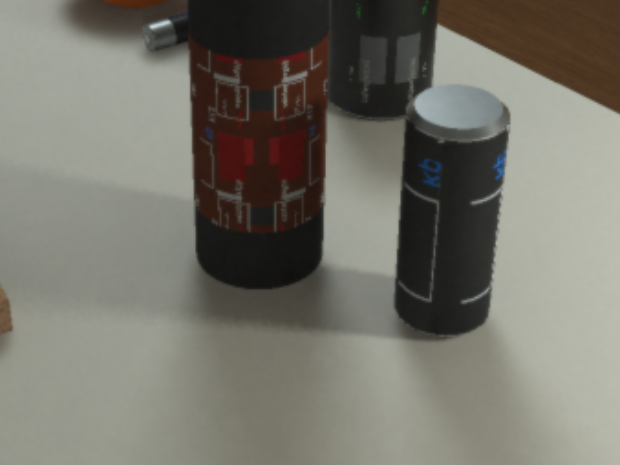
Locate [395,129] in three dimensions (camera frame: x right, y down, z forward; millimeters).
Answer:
(59, -70, 957)

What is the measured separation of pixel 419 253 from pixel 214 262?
13.0 centimetres

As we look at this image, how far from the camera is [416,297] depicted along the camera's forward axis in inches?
30.03

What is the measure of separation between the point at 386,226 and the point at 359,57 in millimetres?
135

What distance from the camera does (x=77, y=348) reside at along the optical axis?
0.763 meters

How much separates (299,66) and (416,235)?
10.8cm

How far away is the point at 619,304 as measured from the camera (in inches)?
31.64

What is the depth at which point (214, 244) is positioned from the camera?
0.801 metres

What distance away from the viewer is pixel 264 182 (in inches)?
30.15

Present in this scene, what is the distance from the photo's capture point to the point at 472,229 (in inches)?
28.81

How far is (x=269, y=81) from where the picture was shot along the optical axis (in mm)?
730

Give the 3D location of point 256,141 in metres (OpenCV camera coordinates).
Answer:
(-0.028, -0.049, 0.750)

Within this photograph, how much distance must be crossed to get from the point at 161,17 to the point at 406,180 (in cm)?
41.9

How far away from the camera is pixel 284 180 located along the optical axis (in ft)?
2.521
